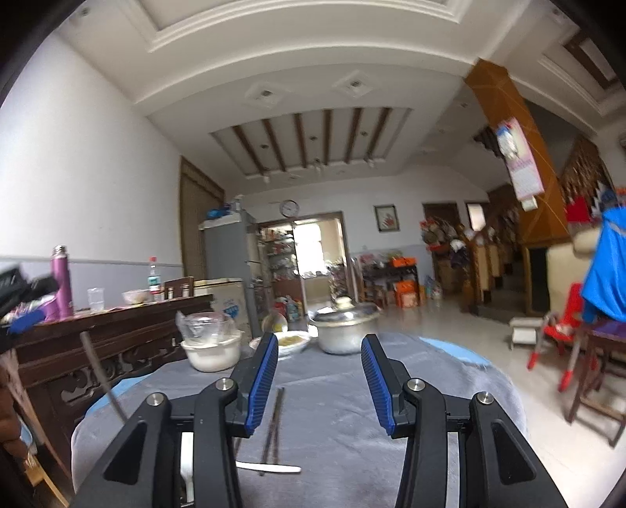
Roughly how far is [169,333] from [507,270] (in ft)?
12.66

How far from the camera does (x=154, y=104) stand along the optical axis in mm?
1522

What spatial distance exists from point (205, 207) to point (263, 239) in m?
1.76

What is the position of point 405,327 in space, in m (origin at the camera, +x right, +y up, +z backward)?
(1.117, -0.659, -2.864)

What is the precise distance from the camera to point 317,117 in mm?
2677

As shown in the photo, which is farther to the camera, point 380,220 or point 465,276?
point 380,220

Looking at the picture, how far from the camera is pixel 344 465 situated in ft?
0.73

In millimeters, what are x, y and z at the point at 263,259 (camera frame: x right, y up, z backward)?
(-960, 284, -4285)

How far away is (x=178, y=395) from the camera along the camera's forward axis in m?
0.43

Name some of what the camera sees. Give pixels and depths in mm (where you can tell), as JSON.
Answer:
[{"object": "lidded metal pot", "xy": [344, 331], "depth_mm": 611}, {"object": "purple flask", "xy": [62, 281]}, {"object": "dark carved sideboard", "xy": [117, 335], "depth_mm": 471}, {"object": "white spoon handle", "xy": [269, 467], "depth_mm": 226}, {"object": "plastic bag", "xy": [201, 327], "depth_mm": 583}, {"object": "thin grey stick", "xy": [102, 379]}]

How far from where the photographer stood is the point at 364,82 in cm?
191.0

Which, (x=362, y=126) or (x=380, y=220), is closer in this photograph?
(x=362, y=126)

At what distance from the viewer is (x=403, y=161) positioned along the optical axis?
423.4 cm

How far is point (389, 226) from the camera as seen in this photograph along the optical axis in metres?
4.92

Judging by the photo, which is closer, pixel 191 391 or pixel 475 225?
pixel 191 391

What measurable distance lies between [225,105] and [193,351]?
2.56 m

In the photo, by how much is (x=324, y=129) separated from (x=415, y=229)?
299.7 centimetres

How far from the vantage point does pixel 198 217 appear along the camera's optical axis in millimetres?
3067
